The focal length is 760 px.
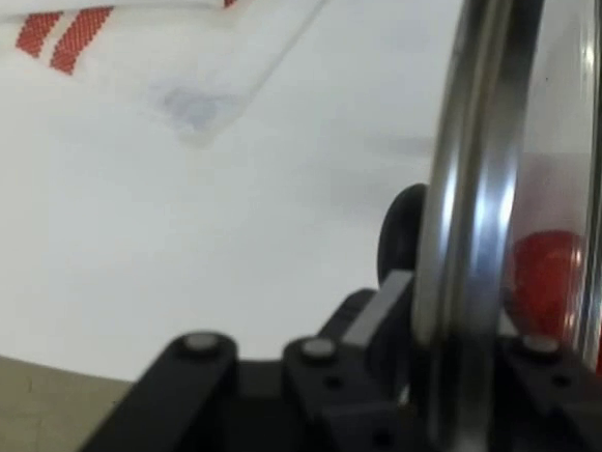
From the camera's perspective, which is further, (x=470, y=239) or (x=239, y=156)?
(x=239, y=156)

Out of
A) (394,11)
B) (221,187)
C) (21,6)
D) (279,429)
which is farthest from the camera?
(221,187)

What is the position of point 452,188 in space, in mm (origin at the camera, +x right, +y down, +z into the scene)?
(26, -6, 130)

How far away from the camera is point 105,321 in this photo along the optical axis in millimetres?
405

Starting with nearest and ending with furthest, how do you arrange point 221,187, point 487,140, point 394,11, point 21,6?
point 487,140 → point 21,6 → point 394,11 → point 221,187

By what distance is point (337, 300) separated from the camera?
427mm

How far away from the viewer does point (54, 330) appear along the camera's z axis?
0.403 metres

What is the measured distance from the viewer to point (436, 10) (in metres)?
0.325

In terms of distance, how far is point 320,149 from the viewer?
0.360m

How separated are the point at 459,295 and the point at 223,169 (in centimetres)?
23.9

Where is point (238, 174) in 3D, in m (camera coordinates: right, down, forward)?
(-0.030, -0.024, 0.360)

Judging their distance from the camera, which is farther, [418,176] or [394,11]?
[418,176]

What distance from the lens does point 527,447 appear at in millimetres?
124

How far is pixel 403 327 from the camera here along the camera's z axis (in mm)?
143

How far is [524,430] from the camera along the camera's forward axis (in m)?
0.124

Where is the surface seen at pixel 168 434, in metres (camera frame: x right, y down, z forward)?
(-0.018, 0.028, 0.102)

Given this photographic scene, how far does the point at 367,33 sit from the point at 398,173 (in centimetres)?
7.9

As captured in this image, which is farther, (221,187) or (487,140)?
(221,187)

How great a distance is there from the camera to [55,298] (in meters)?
0.388

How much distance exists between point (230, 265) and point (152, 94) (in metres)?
0.109

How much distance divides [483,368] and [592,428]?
37mm

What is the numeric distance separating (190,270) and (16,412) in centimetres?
146.4
